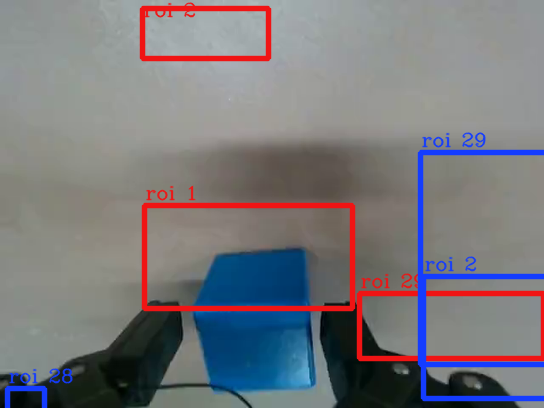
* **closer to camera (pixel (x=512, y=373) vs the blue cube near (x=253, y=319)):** The blue cube near (x=253, y=319).
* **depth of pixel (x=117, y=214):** 176 millimetres.
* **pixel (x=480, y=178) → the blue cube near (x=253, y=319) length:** 129 millimetres.
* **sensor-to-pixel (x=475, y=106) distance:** 150 millimetres.
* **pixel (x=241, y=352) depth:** 140 millimetres.
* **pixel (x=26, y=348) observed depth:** 210 millimetres.
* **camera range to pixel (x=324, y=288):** 186 millimetres.
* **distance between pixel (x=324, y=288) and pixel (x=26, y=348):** 194 millimetres.
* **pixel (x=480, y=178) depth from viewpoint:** 162 millimetres.
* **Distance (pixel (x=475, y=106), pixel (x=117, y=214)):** 186 millimetres.
